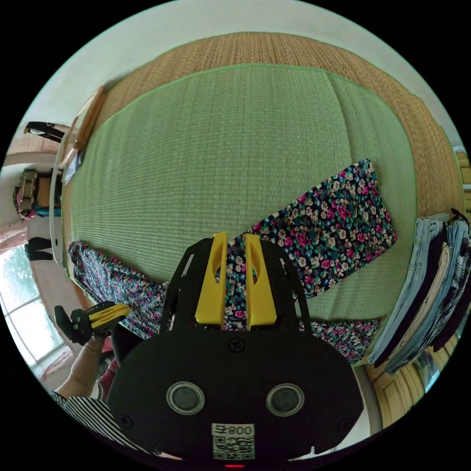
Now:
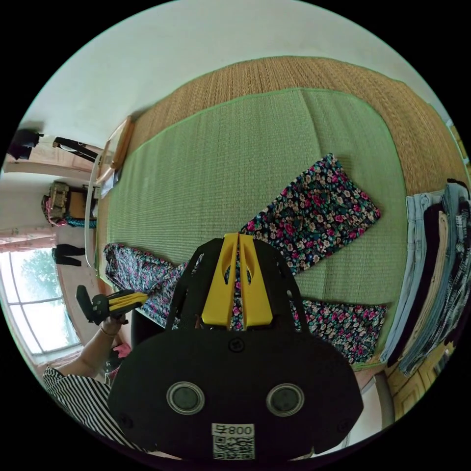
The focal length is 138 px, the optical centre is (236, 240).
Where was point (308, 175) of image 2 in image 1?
[337, 182]
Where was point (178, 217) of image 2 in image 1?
[150, 215]
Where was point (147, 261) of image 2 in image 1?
[115, 271]
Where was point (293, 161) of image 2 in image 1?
[317, 155]
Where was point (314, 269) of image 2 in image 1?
[326, 292]
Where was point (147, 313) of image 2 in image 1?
[125, 324]
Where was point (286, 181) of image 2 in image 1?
[307, 182]
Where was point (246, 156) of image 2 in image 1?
[252, 137]
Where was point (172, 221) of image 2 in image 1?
[143, 220]
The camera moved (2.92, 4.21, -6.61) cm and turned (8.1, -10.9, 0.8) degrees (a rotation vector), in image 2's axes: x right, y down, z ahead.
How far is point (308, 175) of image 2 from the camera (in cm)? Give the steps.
Match in image 1: (337, 182)
Lens distortion: too large to triangulate
Depth ≈ 17.2 cm
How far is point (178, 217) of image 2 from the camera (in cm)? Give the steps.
Match in image 1: (150, 215)
Lens distortion: too large to triangulate
Depth ≈ 28.0 cm
